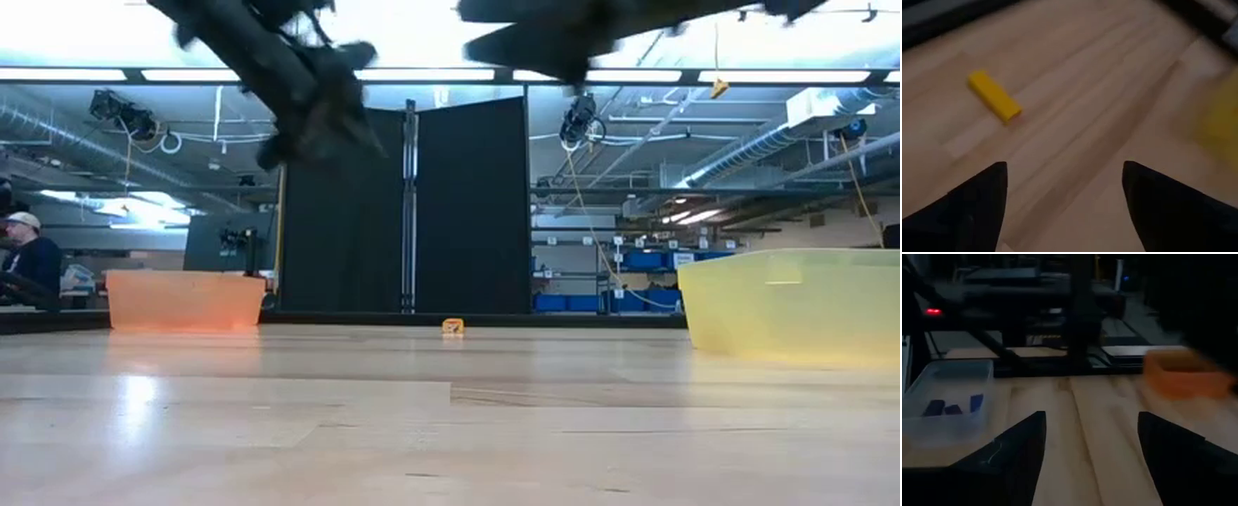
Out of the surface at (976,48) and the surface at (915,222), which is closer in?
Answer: the surface at (915,222)
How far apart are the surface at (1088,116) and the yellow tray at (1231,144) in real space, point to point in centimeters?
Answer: approx. 19.9 centimeters
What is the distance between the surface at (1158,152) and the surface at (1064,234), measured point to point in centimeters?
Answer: approx. 17.7 centimeters
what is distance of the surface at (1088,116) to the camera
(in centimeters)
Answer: approx. 35.5 centimeters
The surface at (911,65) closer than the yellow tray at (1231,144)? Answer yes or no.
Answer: yes
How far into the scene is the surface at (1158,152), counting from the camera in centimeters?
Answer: approx. 36.6 centimeters
